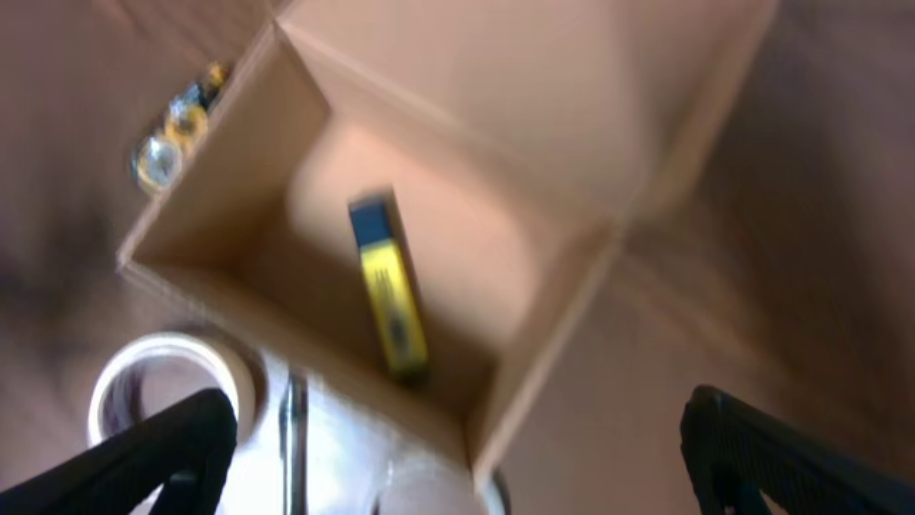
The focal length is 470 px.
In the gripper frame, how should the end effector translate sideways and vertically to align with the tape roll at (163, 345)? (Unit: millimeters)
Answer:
left by 180 mm and down by 98 mm
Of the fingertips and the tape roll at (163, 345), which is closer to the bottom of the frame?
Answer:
the fingertips
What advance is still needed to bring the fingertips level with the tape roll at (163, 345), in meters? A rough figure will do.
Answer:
approx. 0.16 m
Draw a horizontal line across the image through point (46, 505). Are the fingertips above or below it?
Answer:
above
